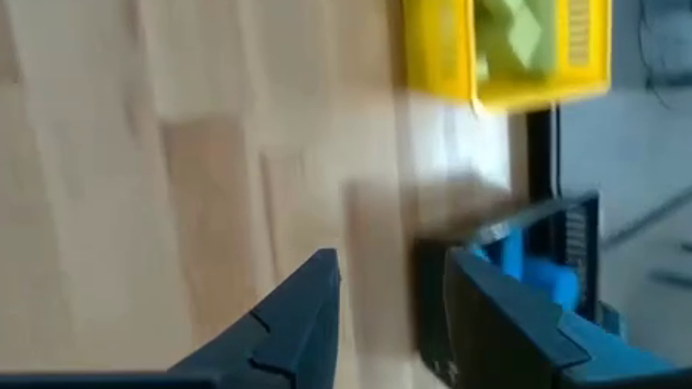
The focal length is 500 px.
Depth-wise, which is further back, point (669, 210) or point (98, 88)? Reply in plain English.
Point (669, 210) lies farther out.
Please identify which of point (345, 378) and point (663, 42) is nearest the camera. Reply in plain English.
I'd say point (345, 378).
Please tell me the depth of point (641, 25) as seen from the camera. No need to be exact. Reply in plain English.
About 216 cm from the camera.
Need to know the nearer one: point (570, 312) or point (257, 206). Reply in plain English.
Closer: point (570, 312)
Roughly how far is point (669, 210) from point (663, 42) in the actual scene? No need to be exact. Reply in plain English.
The distance is about 83 cm.
